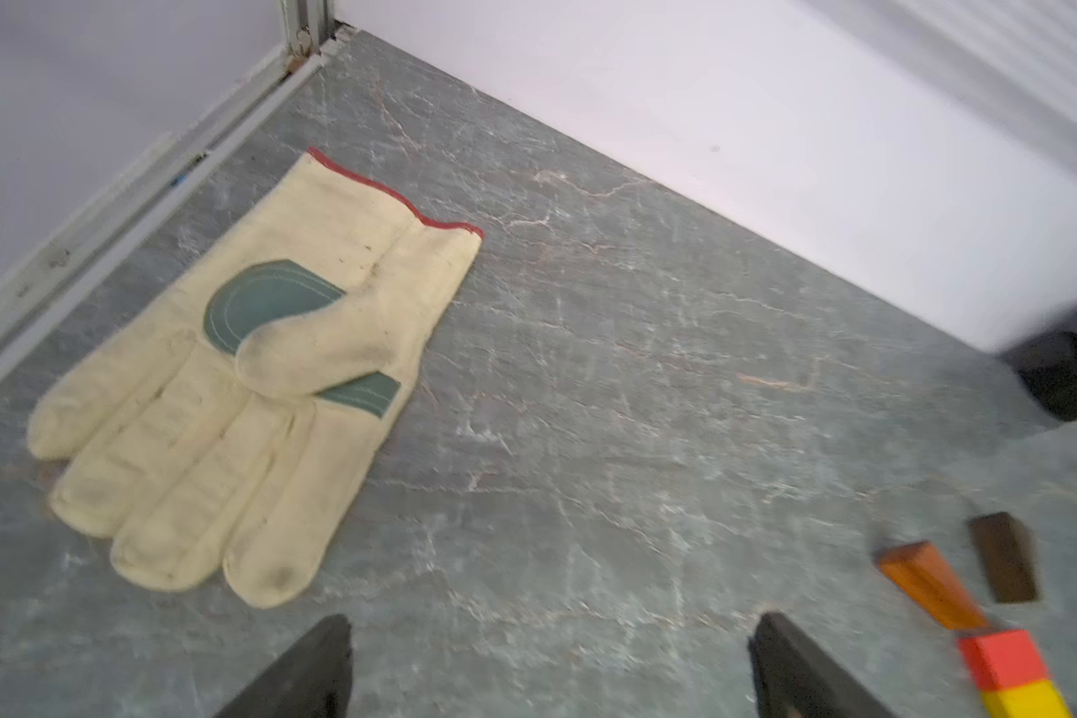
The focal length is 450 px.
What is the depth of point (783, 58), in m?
0.392
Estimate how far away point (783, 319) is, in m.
0.430
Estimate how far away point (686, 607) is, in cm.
26.6
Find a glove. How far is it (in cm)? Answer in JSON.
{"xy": [221, 450], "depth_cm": 20.9}
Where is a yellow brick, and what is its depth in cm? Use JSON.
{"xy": [1028, 711], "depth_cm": 29.7}
